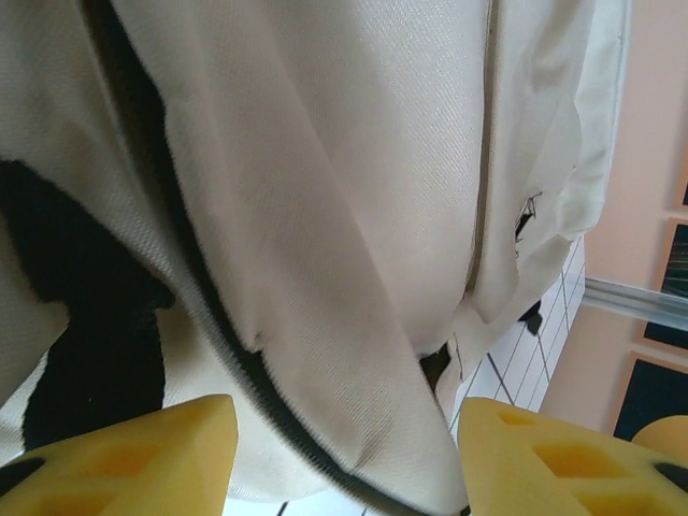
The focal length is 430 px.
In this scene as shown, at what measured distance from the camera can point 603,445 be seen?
0.069 metres

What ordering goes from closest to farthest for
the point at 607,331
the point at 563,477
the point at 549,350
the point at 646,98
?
the point at 563,477 → the point at 646,98 → the point at 549,350 → the point at 607,331

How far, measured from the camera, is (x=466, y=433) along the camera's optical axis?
0.090m

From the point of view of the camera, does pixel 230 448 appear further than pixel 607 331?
No

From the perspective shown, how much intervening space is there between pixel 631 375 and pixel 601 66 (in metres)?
0.668

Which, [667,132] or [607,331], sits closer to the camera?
[667,132]

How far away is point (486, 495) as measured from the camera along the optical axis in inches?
3.05

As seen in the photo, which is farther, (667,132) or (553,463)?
(667,132)

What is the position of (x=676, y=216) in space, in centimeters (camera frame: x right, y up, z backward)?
(47.2, 6.2, -59.3)

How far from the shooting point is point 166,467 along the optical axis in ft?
0.207

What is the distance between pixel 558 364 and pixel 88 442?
87.5 cm

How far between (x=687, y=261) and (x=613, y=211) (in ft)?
0.514

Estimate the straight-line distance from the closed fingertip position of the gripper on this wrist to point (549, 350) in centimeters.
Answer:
67.5

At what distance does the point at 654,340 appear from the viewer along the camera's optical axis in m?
0.759

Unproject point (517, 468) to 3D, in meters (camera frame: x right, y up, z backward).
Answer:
(0.027, -0.032, -0.064)

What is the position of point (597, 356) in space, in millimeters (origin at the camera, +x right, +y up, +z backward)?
(473, -178, -782)

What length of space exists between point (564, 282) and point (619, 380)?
263mm

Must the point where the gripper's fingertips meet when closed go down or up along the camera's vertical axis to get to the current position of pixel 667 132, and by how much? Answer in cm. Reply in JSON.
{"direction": "up", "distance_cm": 18.4}

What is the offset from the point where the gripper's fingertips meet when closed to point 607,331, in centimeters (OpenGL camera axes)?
(50.1, -10.0, -70.3)

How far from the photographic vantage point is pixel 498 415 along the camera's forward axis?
80mm

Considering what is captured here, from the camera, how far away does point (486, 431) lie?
3.04 inches

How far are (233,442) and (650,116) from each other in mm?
583

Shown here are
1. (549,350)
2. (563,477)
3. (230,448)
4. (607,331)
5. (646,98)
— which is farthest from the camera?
(607,331)

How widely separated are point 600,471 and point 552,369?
2.464 feet

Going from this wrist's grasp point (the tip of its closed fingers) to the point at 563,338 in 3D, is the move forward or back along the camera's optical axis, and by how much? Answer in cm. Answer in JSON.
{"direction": "forward", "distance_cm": 65.6}

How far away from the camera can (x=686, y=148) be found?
500 millimetres

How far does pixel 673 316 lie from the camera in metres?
0.749
